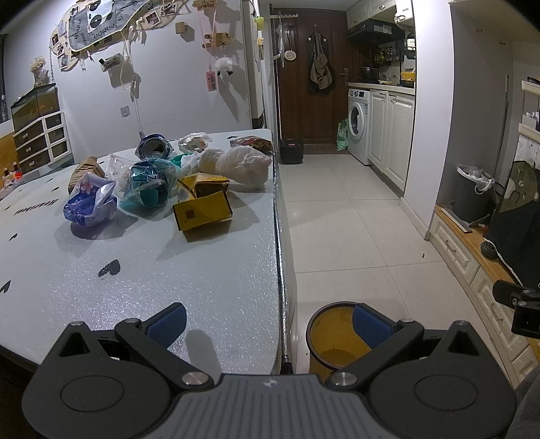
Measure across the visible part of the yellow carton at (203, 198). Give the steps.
Physical size ≈ 5.5 cm
Edges: (173, 207), (227, 192)
Size in the image = √((227 − 173)² + (207 − 192)²) = 56 px
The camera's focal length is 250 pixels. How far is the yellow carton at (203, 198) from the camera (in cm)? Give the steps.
Distance from the camera = focal length × physical size / size in the image = 250 × 5.5 / 56 = 24.6 cm
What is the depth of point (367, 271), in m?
1.243
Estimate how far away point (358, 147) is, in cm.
255.6
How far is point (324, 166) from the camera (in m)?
2.518
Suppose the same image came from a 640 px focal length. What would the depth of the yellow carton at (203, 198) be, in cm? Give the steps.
Distance from the camera = focal length × physical size / size in the image = 640 × 5.5 / 56 = 62.9 cm
